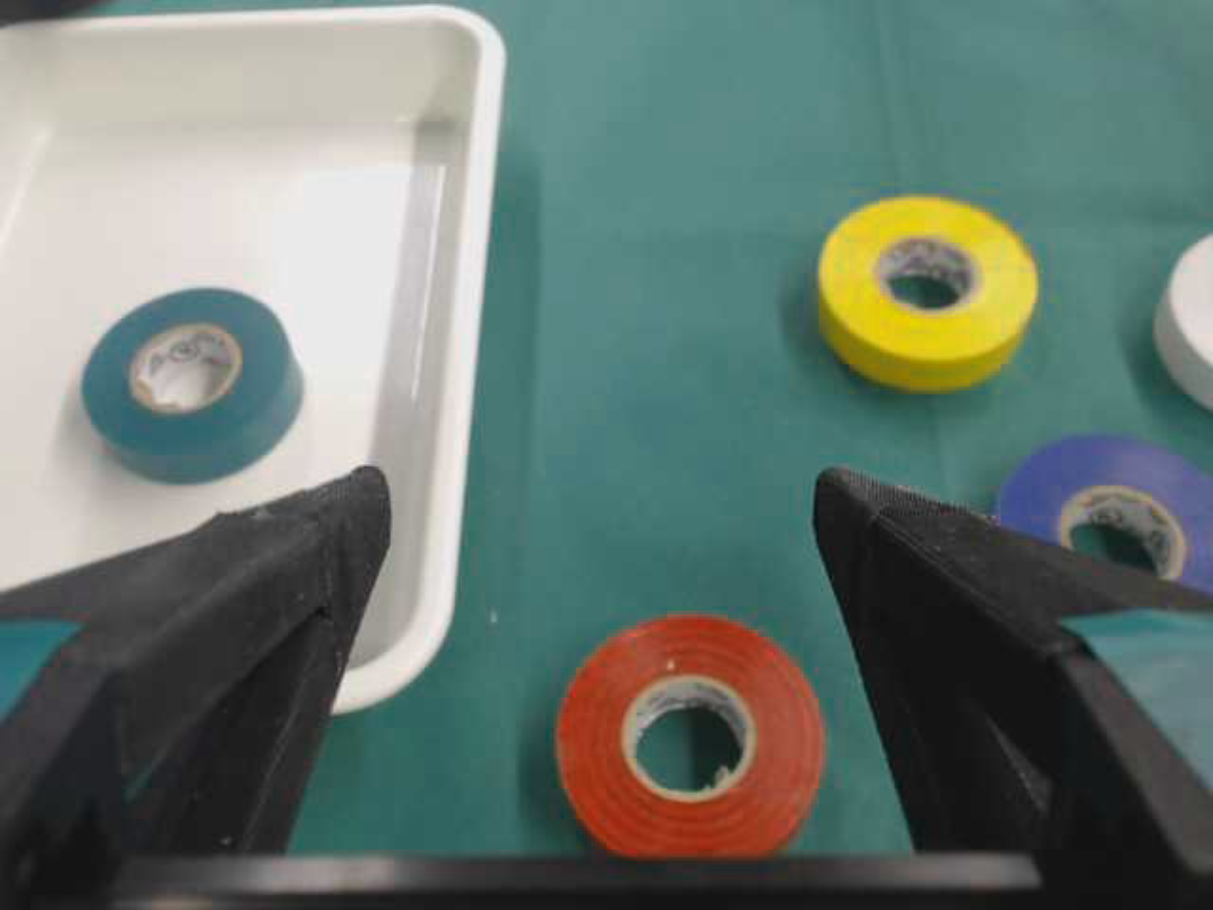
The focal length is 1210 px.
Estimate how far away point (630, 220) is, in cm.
46.9
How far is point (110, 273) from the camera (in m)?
0.467
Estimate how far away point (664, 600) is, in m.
0.380
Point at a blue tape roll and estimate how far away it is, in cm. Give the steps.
Location: (192, 389)
Endpoints: (101, 432), (287, 338)
Apparent span = sqrt((287 - 101)**2 + (432 - 338)**2) = 208 px
Physical span ~ 6.9 cm
Distance from the camera = focal length * physical span / apparent span = 1210 * 6.9 / 208 = 40.1 cm
